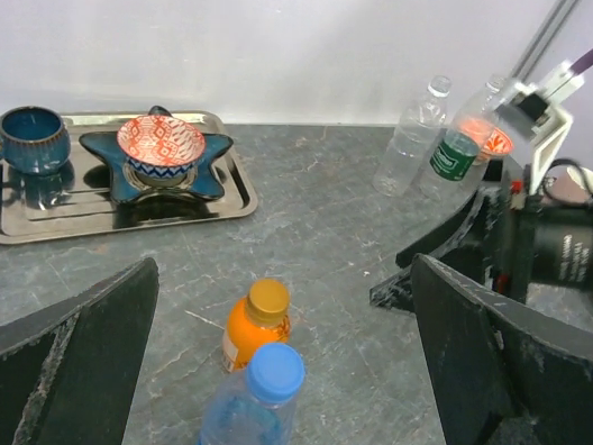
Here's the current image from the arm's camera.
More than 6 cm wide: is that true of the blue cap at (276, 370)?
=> No
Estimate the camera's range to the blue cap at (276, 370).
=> 24.9 cm
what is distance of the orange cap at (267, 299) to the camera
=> 40.5 cm
